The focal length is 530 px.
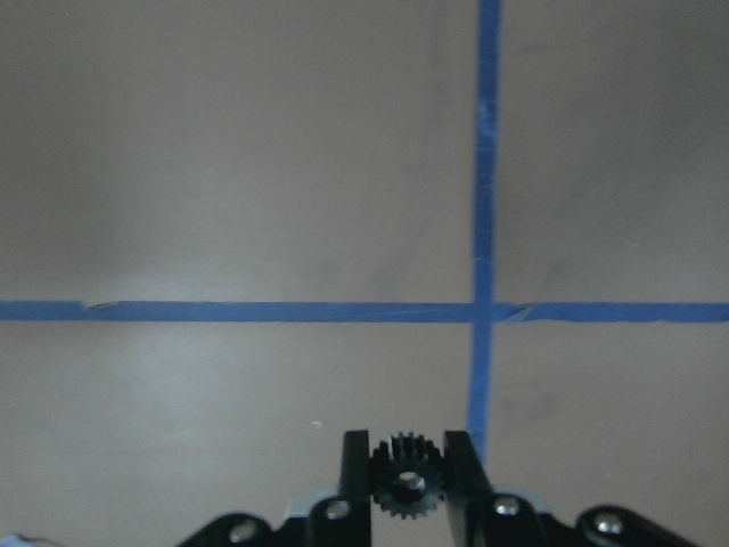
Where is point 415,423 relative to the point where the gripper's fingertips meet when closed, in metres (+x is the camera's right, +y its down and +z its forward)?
(0.013, 0.018, 0.108)

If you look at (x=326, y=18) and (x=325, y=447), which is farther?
(x=325, y=447)

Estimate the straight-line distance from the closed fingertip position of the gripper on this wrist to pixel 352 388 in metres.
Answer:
0.106

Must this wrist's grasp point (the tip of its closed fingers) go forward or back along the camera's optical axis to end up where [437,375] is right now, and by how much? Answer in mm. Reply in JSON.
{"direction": "forward", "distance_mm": 103}

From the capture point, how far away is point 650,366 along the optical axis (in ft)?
0.867

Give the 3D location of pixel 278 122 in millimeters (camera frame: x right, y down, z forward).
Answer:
(-40, -68, 237)

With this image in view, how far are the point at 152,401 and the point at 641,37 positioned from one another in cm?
28.5

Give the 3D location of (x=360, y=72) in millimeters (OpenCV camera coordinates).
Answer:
(-3, -89, 234)

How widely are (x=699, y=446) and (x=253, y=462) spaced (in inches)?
9.11

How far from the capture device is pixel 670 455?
0.901 ft

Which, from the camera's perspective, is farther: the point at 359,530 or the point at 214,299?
the point at 214,299

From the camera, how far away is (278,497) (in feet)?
0.904

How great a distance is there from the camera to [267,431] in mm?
268

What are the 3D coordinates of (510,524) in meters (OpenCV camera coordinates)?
(0.029, 0.050, 0.106)

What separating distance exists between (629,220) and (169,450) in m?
0.253

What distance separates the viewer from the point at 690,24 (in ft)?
0.761

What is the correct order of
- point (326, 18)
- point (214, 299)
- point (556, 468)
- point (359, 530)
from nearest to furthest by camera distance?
point (359, 530) → point (326, 18) → point (214, 299) → point (556, 468)

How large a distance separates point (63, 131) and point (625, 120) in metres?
0.254

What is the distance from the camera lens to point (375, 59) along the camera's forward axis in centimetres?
23.3

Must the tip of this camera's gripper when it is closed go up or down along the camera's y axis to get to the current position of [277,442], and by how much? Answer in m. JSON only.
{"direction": "down", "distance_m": 0.028}

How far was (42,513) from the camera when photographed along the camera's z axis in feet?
0.904

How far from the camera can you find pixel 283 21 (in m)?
0.229

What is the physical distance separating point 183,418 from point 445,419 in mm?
132

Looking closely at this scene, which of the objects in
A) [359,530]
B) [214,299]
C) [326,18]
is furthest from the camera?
[214,299]

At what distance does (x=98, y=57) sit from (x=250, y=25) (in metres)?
0.068

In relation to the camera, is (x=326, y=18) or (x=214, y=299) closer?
(x=326, y=18)

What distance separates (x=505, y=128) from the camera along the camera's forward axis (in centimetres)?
24.0
